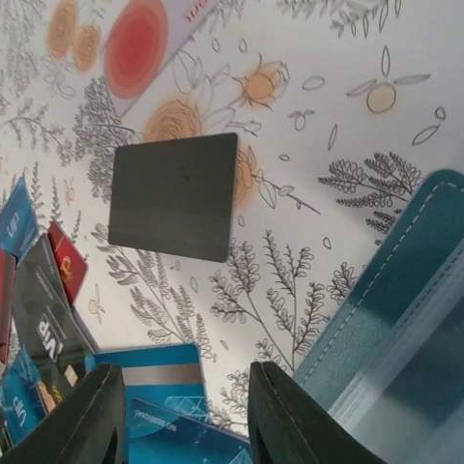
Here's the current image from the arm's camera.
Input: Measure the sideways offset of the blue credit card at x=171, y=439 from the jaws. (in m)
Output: 0.009 meters left
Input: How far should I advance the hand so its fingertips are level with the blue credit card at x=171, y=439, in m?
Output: 0.057 meters
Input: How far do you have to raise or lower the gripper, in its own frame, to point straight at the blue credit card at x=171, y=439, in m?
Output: 0.092 meters down
